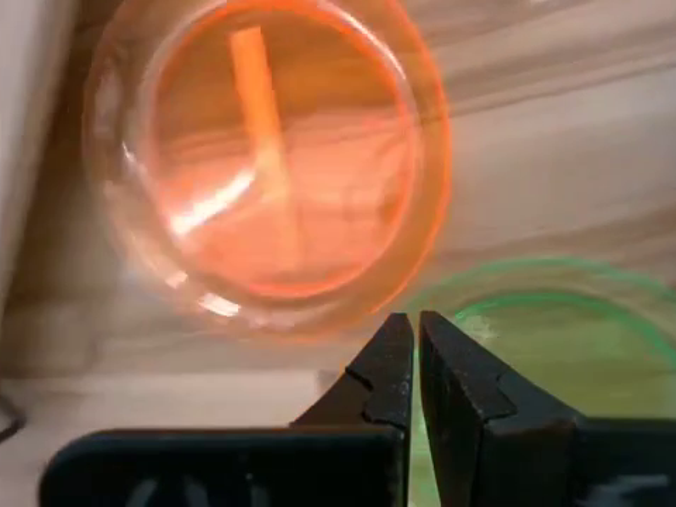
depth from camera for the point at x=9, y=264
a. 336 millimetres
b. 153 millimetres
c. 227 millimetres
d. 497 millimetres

c. 227 millimetres

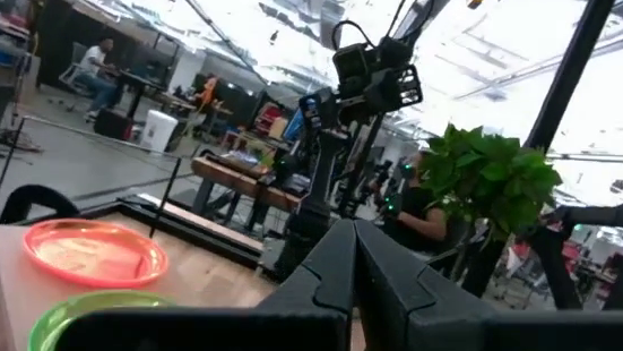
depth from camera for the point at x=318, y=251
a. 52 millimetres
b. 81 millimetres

b. 81 millimetres

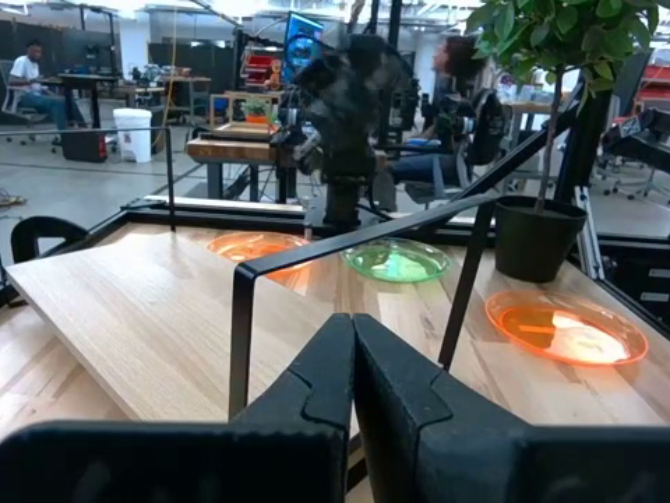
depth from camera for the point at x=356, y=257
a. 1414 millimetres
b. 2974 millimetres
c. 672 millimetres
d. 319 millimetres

c. 672 millimetres

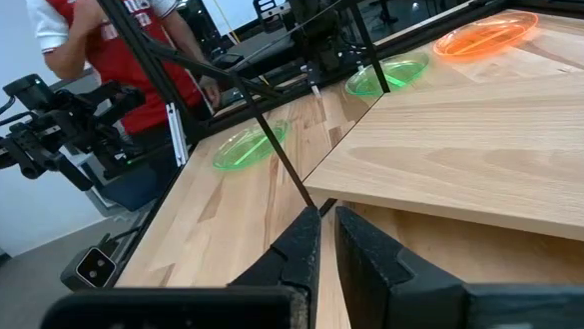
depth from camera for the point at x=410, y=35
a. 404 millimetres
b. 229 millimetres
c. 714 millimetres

c. 714 millimetres

